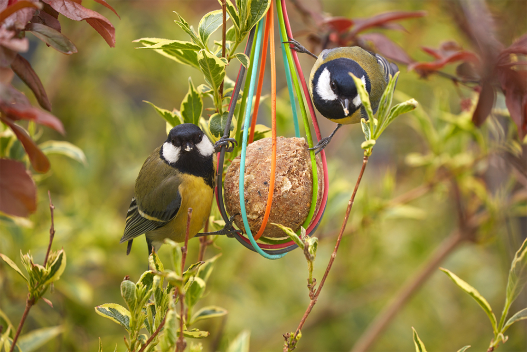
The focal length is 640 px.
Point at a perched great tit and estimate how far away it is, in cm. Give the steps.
Pixel: (174, 188)
Endpoints: (127, 253), (202, 132)
Size in pixels = √((202 - 127)² + (253 - 132)²) = 142 px
Physical size ≈ 10.6 cm
Depth = focal length · physical size / size in pixels = 640 · 10.6 / 142 = 47.8 cm
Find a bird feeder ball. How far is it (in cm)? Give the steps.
Pixel: (283, 188)
Endpoints: (239, 227), (306, 143)
Size in pixels = √((306 - 239)² + (227 - 143)²) = 107 px
Physical size ≈ 7.1 cm
Depth = focal length · physical size / size in pixels = 640 · 7.1 / 107 = 42.5 cm
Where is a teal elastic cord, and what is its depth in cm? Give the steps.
Pixel: (244, 147)
Endpoints: (254, 249), (261, 20)
Size in pixels = √((261 - 254)² + (249 - 20)²) = 229 px
Physical size ≈ 14.2 cm
Depth = focal length · physical size / size in pixels = 640 · 14.2 / 229 = 39.7 cm
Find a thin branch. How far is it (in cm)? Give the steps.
Pixel: (334, 250)
Endpoints: (293, 347), (367, 157)
Size in pixels = √((367 - 293)² + (347 - 157)²) = 204 px
Physical size ≈ 11.5 cm
Depth = focal length · physical size / size in pixels = 640 · 11.5 / 204 = 36.1 cm
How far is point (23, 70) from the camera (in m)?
0.348
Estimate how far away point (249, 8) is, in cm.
38.4
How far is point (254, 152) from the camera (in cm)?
43.0
